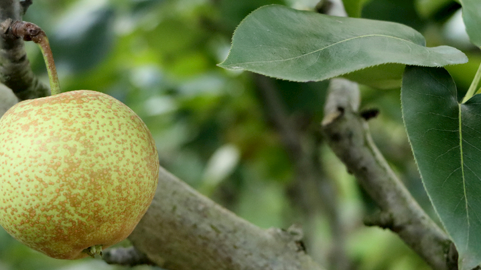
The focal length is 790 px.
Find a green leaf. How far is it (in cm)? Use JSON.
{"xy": [325, 45], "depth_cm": 35.6}
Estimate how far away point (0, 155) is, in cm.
35.0
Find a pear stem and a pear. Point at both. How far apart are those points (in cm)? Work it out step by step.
Pear stem: pixel (39, 41), depth ≈ 35.5 cm
Pear: pixel (71, 170), depth ≈ 33.8 cm
Offset across the image ≈ 6.0 cm
Depth offset = 35.5 - 33.8 = 1.7 cm
Straight-line distance = √(offset across the image² + depth offset²) = √(6.0² + 1.7²) = 6.2 cm
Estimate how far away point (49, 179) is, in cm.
33.9
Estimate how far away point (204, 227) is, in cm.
41.1
